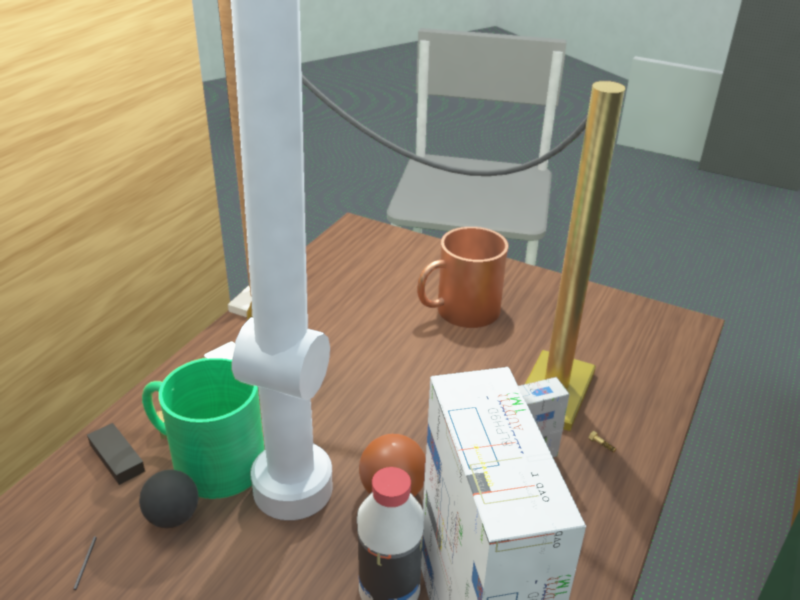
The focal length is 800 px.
What's the range from the camera to the ball at <168, 498> in cm? Leave out the unit. Answer: 71.9
How far from the ball at <168, 498> is the box at <493, 497> in cm? Leave out the unit. Answer: 35.1
Tell me how far into the scene the point at <595, 523> sits, measured from the camera. Use cm. Leave out the unit. Answer: 76.3
Estimate depth: the mug at <213, 441>. Use cm. Leave out the unit. Answer: 73.5
What distance separates the box at <493, 497> from the camera in cm? Leave out the unit. Answer: 49.8
closest to cam between the point at <400, 530> and the point at <752, 362>? Answer: point at <400, 530>
Now find how far the point at <595, 523> is from the mug at <213, 441>. Use cm. Leave out the unit. Answer: 37.0
